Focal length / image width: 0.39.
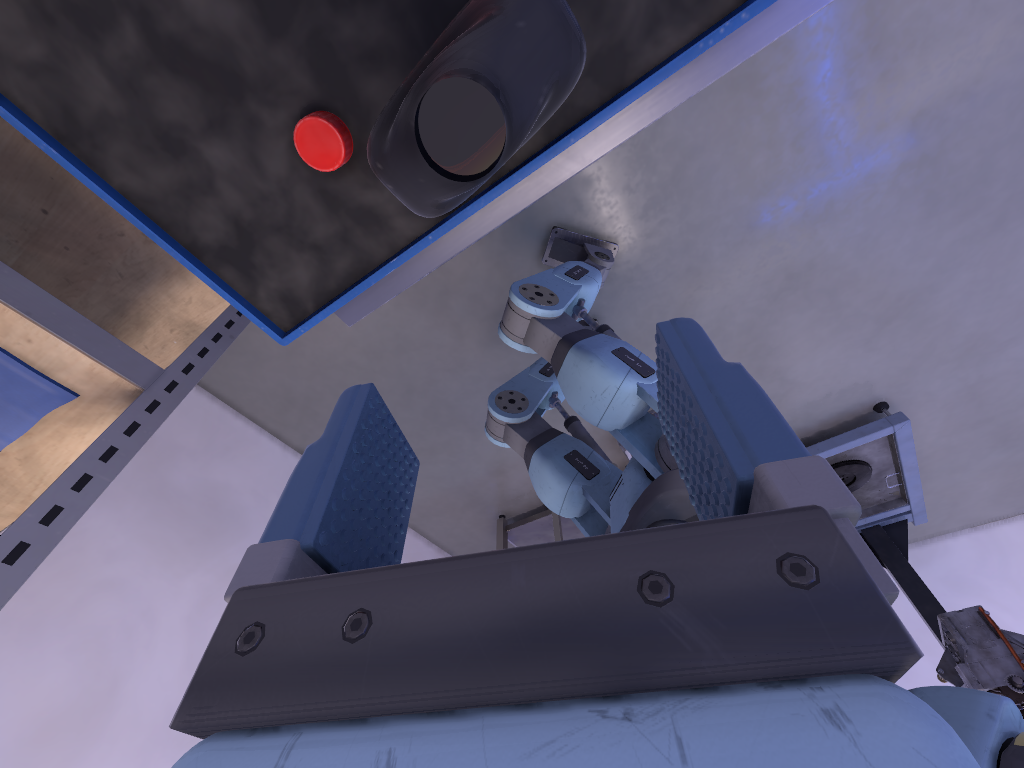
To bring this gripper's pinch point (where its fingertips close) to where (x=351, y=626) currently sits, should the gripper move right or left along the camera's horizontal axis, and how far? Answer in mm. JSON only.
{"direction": "left", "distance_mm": 27}

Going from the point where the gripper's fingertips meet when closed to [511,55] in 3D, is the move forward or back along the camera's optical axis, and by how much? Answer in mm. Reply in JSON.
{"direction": "forward", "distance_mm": 35}

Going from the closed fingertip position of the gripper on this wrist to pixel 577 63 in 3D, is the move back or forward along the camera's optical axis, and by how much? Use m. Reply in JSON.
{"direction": "forward", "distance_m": 0.055}

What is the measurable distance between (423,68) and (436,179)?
46 millimetres

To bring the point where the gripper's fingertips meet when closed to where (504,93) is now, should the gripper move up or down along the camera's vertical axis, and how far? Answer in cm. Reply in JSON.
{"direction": "up", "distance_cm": 11.8}

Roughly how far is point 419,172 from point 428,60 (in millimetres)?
45

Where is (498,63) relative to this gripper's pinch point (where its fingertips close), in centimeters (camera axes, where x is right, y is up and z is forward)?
(-0.8, 12.9, 3.3)

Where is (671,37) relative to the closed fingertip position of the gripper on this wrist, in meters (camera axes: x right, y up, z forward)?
(0.112, 0.255, 0.176)

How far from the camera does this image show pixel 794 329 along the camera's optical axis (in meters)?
1.610

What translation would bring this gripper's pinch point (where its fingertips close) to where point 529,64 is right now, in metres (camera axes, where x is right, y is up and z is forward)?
(0.004, 0.133, 0.040)

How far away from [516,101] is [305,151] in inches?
9.32

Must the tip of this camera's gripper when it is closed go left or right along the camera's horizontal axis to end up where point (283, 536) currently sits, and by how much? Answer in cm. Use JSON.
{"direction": "left", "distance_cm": 5.0}

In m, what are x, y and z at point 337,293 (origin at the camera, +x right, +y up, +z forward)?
(-0.176, 0.091, 0.431)

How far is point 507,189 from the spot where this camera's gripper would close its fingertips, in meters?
0.286

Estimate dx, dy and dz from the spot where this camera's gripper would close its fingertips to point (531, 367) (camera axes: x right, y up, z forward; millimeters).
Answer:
(56, 55, 1155)

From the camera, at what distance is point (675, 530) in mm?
62

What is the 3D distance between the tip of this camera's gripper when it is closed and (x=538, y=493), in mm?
957

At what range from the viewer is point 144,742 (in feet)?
3.821

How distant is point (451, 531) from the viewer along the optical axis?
2451mm

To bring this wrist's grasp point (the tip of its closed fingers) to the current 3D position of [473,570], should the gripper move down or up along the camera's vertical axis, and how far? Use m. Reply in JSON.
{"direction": "down", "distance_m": 0.023}
